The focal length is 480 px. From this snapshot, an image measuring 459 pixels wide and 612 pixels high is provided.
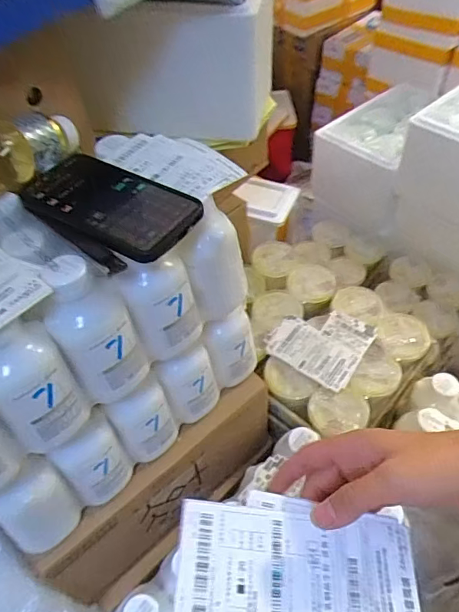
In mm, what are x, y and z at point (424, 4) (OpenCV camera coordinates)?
(467, -723, 1154)

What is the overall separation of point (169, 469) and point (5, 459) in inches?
9.01

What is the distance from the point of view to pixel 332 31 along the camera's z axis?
153.2 cm

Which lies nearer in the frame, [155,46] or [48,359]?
[48,359]

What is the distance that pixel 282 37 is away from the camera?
1.553 m

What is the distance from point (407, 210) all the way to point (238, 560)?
0.868 metres

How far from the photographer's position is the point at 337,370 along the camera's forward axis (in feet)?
2.411

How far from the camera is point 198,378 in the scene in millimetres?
564

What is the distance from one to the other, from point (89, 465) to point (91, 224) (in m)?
0.258

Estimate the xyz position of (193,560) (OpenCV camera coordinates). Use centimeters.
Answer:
(-2.5, 17.5, 33.1)

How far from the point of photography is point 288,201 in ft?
3.613

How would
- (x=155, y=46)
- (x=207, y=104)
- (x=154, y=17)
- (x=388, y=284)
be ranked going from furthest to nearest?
(x=388, y=284) > (x=207, y=104) > (x=155, y=46) > (x=154, y=17)

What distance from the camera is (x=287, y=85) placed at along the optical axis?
1743mm

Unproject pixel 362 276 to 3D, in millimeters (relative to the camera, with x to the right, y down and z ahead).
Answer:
(291, -65, 1052)

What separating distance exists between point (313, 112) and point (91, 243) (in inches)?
61.82

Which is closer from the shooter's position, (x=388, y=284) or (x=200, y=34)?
(x=200, y=34)

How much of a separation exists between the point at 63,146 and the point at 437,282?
2.646ft

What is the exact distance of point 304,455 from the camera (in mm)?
373

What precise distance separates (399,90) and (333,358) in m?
0.795

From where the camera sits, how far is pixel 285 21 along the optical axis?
4.970 ft

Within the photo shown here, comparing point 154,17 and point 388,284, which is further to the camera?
point 388,284

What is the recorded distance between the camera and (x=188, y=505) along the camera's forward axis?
35.3cm

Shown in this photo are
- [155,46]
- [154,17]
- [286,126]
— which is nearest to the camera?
[154,17]
